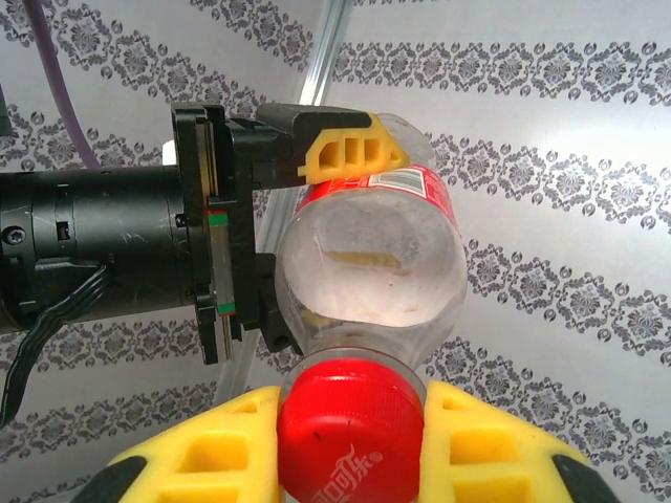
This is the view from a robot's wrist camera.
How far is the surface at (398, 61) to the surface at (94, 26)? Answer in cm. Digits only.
42.8
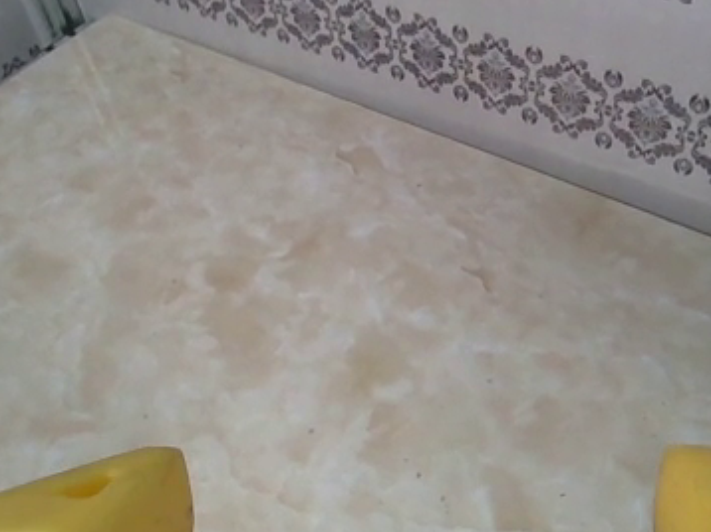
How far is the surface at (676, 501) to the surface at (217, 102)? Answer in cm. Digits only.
65.8
